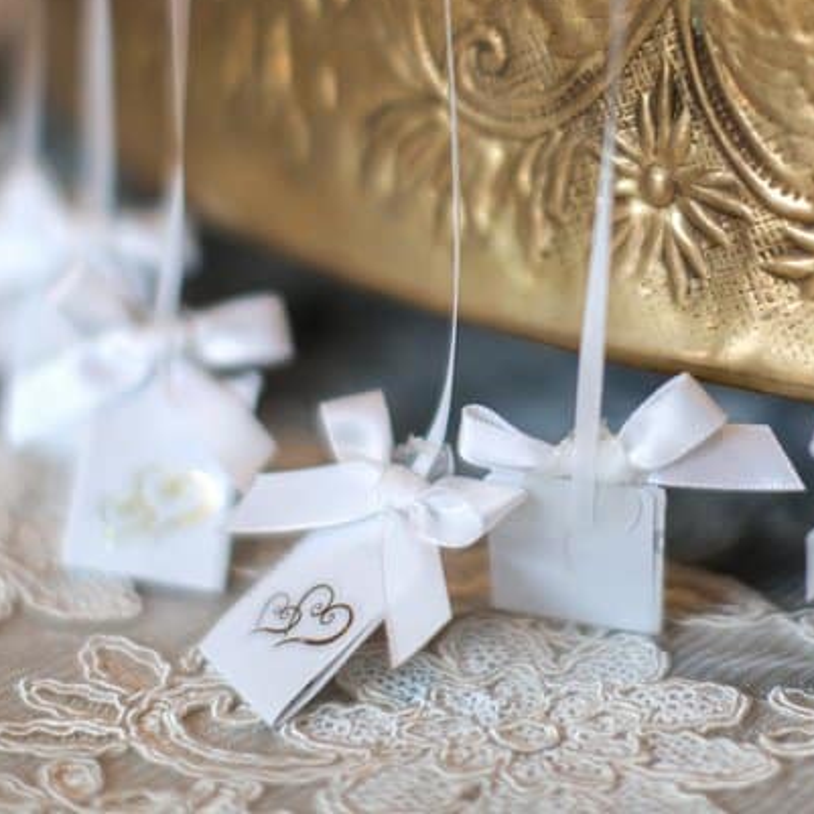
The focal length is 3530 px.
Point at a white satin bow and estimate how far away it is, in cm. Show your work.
Position in the image: (648, 447)
Opposite edges: (461, 439), (786, 455)
Span in the image = √((786 − 461)² + (455 − 439)²) = 325 px
Real span ≈ 3.9 cm
Depth = focal length × real span ÷ span in the image = 3530 × 3.9 ÷ 325 = 42.4 cm
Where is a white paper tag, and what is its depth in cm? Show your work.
Position in the image: (301, 620)
Opposite edges: (238, 695), (384, 524)
Span in the image = √((384 − 238)² + (695 − 524)²) = 225 px
Real span ≈ 2.7 cm
Depth = focal length × real span ÷ span in the image = 3530 × 2.7 ÷ 225 = 42.4 cm
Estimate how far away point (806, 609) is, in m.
0.446
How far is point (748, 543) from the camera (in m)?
0.460
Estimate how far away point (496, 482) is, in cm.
43.1
